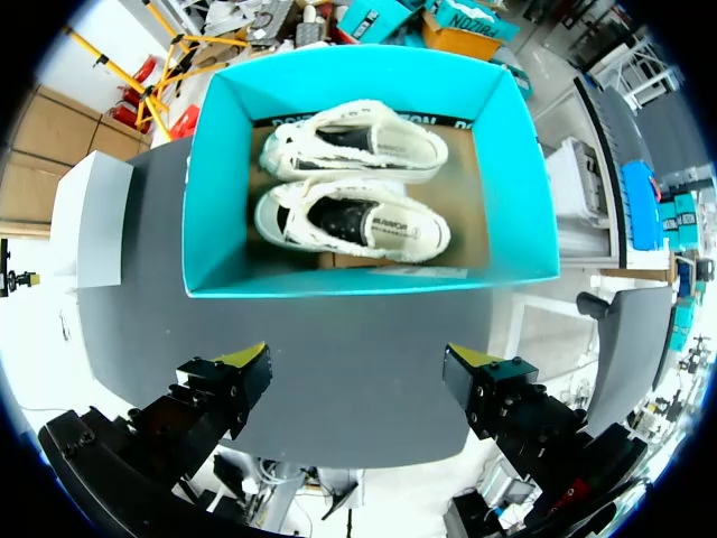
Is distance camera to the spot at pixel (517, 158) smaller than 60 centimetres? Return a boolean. True
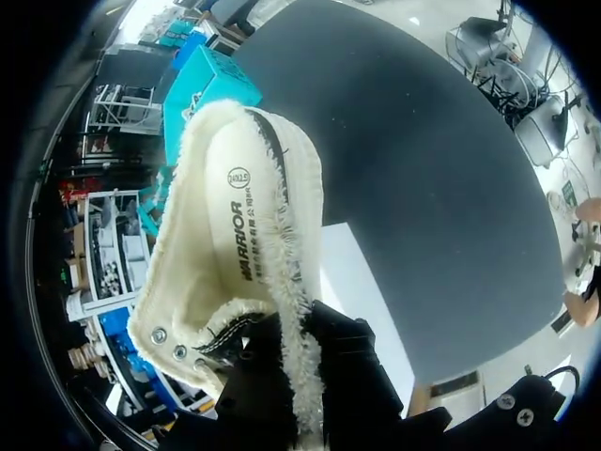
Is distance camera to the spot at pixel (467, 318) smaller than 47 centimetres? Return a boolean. True
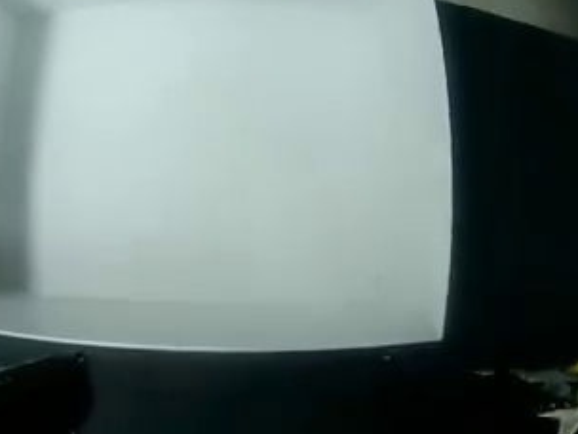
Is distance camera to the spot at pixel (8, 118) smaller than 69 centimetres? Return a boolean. True
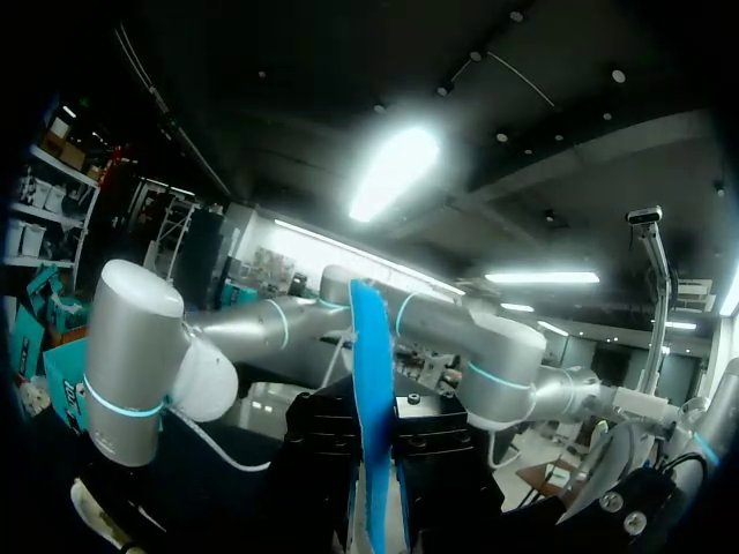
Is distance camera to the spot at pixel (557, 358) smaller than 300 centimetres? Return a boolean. False
